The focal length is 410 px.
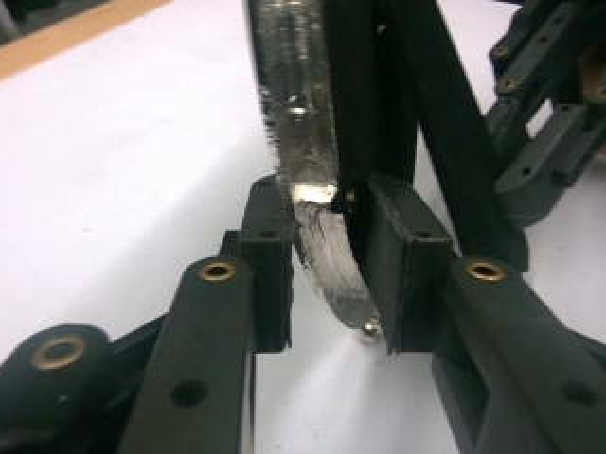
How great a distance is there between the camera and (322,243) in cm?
9.3

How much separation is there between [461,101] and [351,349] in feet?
0.327

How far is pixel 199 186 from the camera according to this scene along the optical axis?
0.746ft

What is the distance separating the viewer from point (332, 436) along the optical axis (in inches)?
5.56

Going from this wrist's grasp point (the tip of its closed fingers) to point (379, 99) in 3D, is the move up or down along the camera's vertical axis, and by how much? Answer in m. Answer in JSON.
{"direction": "up", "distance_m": 0.028}

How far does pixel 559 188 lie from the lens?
0.449 ft

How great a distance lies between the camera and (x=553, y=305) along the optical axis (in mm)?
179

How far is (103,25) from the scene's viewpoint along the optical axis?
40.9 centimetres

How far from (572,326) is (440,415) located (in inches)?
2.91

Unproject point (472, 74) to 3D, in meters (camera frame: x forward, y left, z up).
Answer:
(0.325, -0.135, 0.121)

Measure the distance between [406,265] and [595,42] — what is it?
0.522 feet

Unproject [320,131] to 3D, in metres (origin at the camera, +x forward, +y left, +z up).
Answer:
(0.085, -0.004, 0.020)

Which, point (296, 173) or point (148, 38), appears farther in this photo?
point (148, 38)

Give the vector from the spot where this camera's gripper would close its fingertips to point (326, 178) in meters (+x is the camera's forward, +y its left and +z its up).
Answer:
(-0.019, 0.000, 0.006)

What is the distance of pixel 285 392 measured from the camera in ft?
0.497

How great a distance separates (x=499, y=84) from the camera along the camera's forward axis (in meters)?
0.164

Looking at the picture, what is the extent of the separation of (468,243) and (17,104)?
30.2 cm

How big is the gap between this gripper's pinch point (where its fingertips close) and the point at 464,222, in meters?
0.054

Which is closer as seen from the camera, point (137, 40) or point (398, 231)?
point (398, 231)

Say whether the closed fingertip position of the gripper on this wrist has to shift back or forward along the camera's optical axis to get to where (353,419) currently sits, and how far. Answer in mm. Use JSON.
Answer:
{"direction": "forward", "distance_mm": 38}

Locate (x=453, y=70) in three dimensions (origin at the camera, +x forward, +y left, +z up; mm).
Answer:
(121, -45, 46)

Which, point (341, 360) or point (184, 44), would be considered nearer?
point (341, 360)

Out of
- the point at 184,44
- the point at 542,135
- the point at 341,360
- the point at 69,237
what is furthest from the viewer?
the point at 184,44

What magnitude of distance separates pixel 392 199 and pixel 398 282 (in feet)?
0.070

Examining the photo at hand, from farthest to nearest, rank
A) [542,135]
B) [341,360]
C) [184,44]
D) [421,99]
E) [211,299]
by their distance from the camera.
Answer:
[184,44]
[341,360]
[542,135]
[421,99]
[211,299]

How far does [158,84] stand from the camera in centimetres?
30.3

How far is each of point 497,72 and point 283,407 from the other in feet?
0.537
